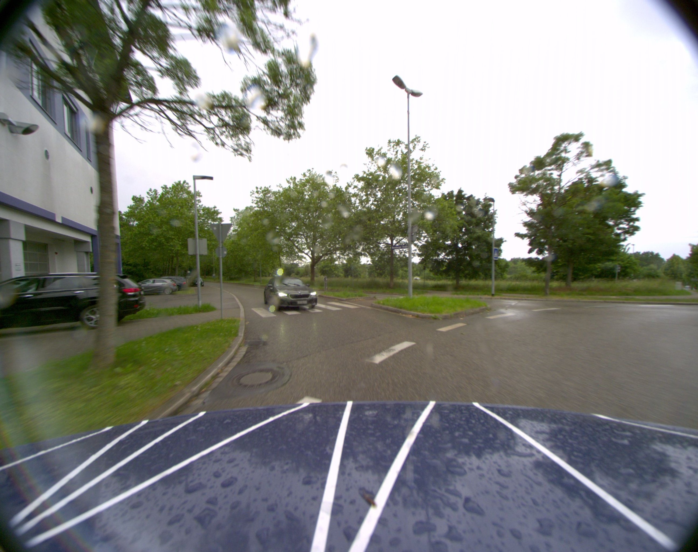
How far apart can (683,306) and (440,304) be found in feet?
38.7

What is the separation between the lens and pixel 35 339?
22.9ft

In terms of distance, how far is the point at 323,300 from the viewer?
643 inches

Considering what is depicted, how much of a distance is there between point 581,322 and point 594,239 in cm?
1551

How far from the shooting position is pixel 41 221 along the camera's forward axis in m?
12.8

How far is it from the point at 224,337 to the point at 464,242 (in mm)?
21265

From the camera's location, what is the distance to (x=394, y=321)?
8.40 metres

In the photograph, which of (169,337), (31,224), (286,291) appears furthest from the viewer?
(31,224)

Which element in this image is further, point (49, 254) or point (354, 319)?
point (49, 254)

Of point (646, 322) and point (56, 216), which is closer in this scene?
point (646, 322)

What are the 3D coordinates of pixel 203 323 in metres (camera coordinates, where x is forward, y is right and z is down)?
(8.57, -5.15, 1.57)

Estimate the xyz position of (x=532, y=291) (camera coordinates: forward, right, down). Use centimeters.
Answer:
(2036, 1512, 104)

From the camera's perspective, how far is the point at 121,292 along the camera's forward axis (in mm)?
7677

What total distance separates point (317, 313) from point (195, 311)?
540cm

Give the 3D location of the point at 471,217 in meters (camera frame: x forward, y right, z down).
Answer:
(27.06, 13.39, -6.75)

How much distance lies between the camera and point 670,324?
295 inches

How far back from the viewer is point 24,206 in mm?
10969

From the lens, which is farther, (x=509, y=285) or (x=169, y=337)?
(x=509, y=285)

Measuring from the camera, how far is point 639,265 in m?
38.5

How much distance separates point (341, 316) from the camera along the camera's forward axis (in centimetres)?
987

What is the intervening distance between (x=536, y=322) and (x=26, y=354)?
1364 centimetres

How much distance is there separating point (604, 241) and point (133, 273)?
5931 centimetres

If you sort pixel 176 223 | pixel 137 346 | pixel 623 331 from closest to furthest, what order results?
pixel 137 346, pixel 623 331, pixel 176 223
